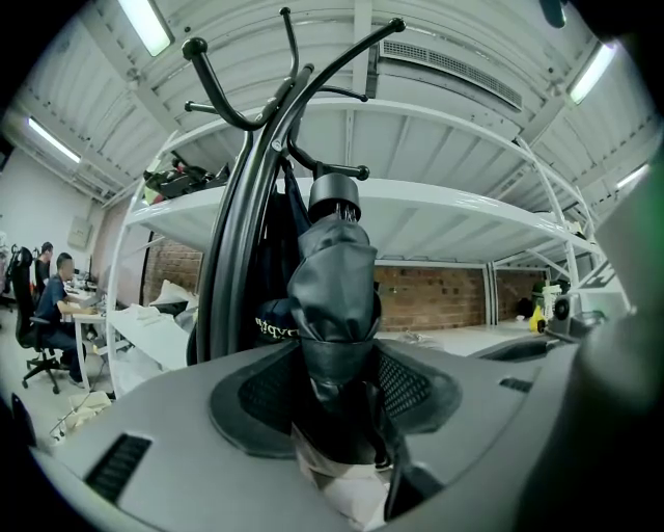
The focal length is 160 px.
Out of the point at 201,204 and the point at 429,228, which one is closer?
the point at 201,204

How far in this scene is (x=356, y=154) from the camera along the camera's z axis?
65.1 cm

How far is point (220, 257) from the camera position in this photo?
11.2cm

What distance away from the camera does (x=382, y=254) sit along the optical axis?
0.816 metres

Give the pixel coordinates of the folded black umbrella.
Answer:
(335, 280)

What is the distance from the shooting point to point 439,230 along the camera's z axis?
474mm

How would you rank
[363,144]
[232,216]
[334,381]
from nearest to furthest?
[334,381] → [232,216] → [363,144]

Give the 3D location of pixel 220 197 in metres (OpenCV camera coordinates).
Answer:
(-0.279, -0.163, 0.318)

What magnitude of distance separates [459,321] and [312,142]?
1306 millimetres

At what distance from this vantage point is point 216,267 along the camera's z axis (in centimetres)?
11.2

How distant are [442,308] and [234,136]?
1.440 metres

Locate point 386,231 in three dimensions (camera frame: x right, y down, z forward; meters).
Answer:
(0.183, -0.117, 0.528)

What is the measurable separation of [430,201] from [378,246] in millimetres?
406

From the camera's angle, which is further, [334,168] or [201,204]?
[201,204]

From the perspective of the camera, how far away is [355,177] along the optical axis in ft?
0.657

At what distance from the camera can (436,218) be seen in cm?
39.8

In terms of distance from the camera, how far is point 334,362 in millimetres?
87

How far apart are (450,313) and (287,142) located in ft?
3.769
